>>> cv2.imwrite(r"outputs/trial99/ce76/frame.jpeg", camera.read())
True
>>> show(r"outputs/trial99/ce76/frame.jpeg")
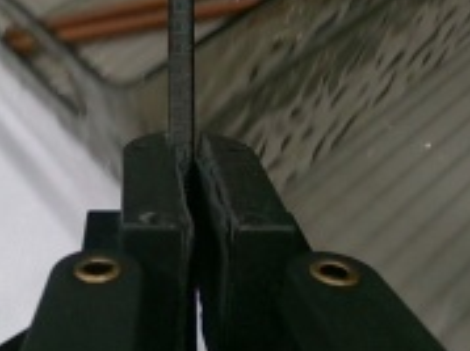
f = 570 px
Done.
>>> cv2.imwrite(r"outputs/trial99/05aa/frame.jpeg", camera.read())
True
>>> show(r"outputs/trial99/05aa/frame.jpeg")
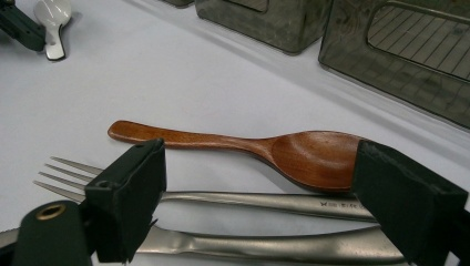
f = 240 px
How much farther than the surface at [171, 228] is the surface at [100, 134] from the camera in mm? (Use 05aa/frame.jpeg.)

51 millimetres

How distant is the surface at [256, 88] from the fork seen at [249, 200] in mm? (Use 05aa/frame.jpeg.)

101 millimetres

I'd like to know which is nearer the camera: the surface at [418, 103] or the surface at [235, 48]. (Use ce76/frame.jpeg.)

The surface at [235, 48]

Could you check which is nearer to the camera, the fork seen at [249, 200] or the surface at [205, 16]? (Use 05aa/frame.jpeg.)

The fork seen at [249, 200]

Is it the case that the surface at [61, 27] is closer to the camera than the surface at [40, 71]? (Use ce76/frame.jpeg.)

No

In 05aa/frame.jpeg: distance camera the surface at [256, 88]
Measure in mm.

200 millimetres

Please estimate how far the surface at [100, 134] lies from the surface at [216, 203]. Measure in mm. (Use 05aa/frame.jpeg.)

108 millimetres

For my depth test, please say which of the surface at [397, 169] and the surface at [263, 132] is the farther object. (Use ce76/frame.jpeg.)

The surface at [397, 169]

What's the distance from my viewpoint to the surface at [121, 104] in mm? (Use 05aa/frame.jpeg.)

201 millimetres

